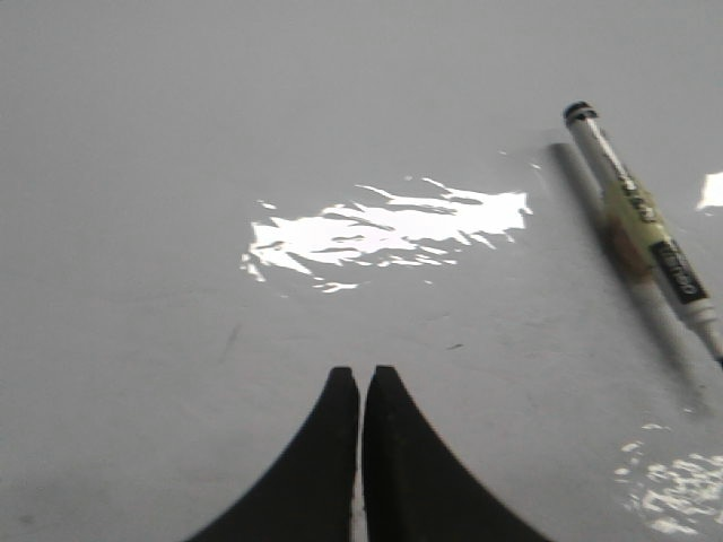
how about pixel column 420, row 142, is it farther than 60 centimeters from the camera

No.

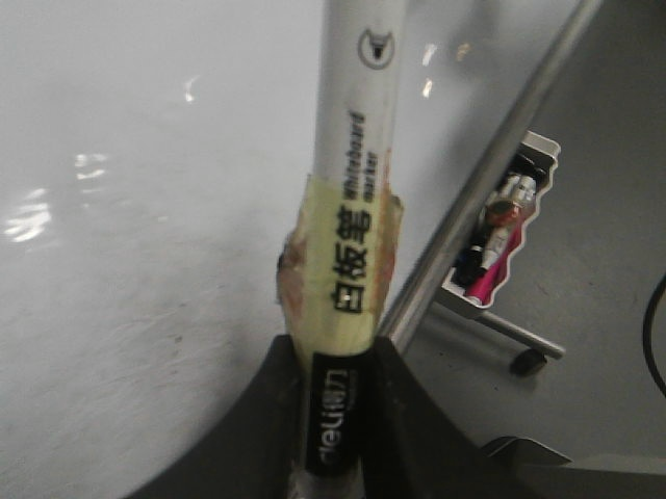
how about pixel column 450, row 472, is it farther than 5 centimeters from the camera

Yes.

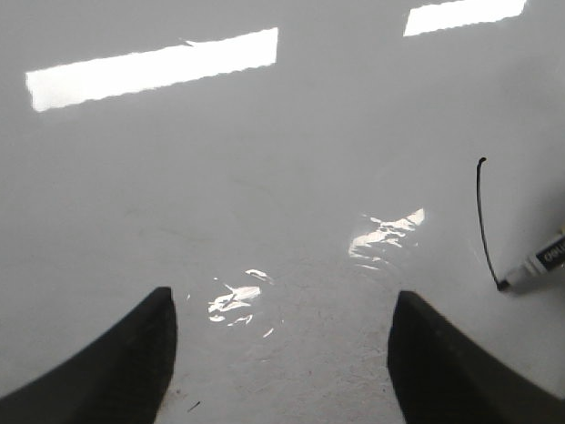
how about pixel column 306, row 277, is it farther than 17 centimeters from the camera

Yes.

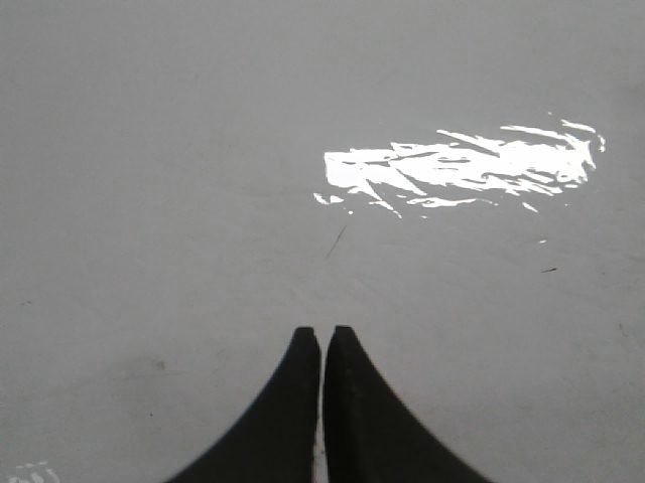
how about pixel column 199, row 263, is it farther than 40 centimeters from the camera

No.

